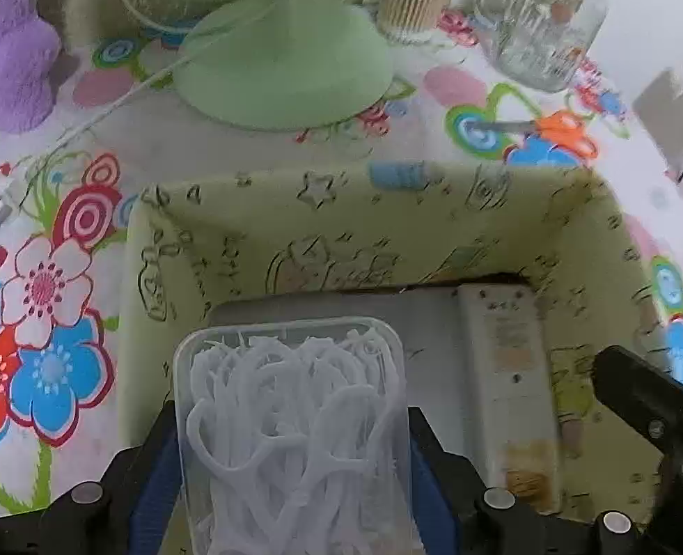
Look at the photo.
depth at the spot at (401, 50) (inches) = 13.4
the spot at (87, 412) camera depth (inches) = 7.5
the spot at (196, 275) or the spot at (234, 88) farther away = spot at (234, 88)
